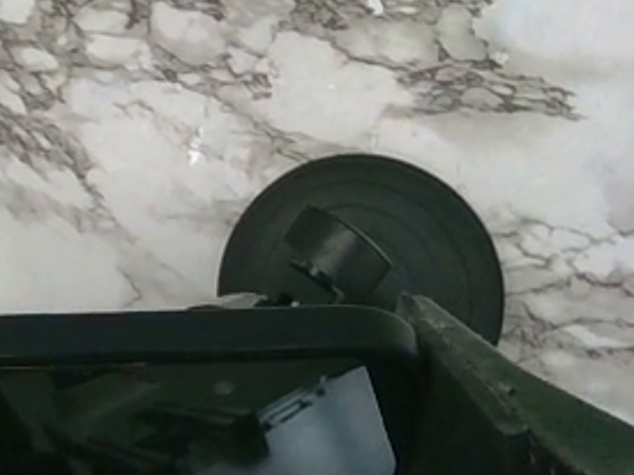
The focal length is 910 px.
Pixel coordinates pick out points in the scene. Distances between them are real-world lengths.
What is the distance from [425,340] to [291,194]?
0.796 ft

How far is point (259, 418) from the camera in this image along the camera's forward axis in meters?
0.133

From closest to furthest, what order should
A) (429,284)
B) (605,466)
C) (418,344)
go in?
(605,466)
(418,344)
(429,284)

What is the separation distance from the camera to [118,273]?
1.289 ft

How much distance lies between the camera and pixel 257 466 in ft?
0.455

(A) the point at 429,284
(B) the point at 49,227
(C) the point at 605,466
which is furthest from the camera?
(B) the point at 49,227

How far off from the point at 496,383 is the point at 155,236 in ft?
0.981

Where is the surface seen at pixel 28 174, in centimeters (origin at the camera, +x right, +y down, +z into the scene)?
(-13.3, -2.9, 40.6)

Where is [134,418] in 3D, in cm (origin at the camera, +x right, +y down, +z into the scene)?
(-2.6, 2.6, 12.9)

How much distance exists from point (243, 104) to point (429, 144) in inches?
3.16

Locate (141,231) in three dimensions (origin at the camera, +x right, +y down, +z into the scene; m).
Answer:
(-0.077, -0.003, 0.392)

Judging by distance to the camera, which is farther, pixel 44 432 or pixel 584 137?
pixel 584 137

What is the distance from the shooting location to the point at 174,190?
389 millimetres

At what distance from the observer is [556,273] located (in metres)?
0.354

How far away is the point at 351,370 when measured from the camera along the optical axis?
0.129 m

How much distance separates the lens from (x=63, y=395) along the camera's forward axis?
12.2 centimetres

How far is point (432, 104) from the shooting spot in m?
0.367

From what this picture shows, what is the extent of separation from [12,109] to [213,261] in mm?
123

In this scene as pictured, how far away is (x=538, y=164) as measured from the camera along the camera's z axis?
357 millimetres

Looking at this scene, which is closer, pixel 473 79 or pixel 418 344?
pixel 418 344

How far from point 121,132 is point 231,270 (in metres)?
0.085

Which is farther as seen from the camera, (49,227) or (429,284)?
(49,227)

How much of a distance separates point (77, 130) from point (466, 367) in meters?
0.323
